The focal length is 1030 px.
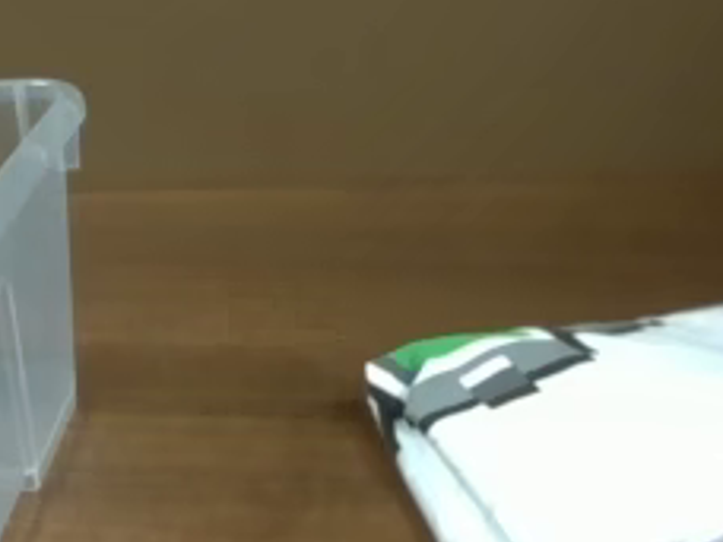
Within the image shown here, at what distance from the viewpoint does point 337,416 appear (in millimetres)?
430

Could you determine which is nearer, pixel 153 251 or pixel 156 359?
pixel 156 359

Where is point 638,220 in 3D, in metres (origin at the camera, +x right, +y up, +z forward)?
(0.140, 0.027, 0.581)

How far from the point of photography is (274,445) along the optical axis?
1.353ft

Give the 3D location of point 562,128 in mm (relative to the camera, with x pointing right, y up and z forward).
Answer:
(107, 80, 606)

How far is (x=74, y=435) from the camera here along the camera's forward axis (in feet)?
1.358

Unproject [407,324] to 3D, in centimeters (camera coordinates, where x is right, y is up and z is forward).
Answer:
(1.8, -2.4, 49.2)

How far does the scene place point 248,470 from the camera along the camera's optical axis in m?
0.399

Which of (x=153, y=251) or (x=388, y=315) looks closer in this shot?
(x=388, y=315)

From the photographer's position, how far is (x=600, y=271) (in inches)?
21.14

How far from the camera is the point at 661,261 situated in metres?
0.543

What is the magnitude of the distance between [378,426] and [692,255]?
0.686ft

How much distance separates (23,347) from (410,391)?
0.486 feet

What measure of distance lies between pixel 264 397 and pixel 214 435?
1.25 inches

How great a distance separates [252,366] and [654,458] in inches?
6.83

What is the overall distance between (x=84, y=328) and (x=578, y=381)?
0.228 meters

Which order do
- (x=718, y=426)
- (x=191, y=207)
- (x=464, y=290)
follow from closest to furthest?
1. (x=718, y=426)
2. (x=464, y=290)
3. (x=191, y=207)

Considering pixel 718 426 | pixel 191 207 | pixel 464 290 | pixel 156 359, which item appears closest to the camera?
pixel 718 426

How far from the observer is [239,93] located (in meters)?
0.589

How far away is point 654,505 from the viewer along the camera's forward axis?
1.128 ft

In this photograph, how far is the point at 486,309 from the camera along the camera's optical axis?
1.651ft

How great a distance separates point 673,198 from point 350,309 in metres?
0.207
